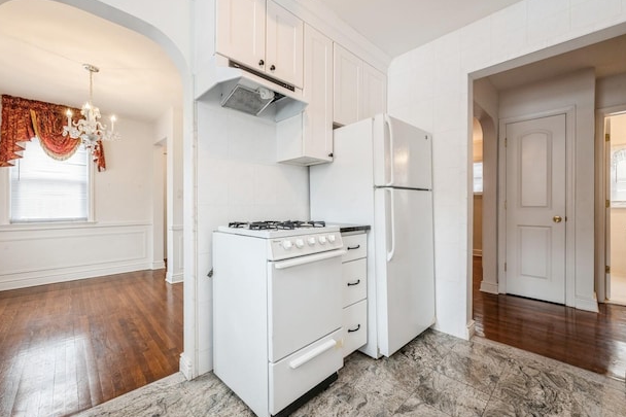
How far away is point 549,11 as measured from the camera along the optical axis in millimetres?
1984

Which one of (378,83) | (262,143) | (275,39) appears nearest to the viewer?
(275,39)

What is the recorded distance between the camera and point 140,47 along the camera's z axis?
104 inches

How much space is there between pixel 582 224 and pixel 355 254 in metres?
2.93

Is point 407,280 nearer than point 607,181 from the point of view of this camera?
Yes

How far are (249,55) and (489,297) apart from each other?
12.5 feet

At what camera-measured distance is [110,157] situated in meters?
4.55

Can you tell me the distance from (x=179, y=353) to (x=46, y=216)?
3.64 metres

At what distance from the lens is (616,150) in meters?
4.36

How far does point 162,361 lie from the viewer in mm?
2030

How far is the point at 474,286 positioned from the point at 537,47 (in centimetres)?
306

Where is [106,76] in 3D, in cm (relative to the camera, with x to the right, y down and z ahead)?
(-244, -156, 320)

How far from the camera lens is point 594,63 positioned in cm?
291

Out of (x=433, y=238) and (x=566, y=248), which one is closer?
(x=433, y=238)

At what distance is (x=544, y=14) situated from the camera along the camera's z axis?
2.00m

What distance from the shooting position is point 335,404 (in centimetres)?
156

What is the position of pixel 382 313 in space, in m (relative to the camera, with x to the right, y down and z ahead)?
(0.49, 0.75, 1.98)

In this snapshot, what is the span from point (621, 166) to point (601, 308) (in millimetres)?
2663

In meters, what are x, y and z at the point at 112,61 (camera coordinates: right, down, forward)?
(-2.13, -1.57, 2.88)

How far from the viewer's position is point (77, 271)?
13.9ft

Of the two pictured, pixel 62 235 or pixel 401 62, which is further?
pixel 62 235

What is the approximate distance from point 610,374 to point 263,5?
3.32 metres

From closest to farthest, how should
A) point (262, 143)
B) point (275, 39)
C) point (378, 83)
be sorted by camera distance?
point (275, 39) → point (262, 143) → point (378, 83)
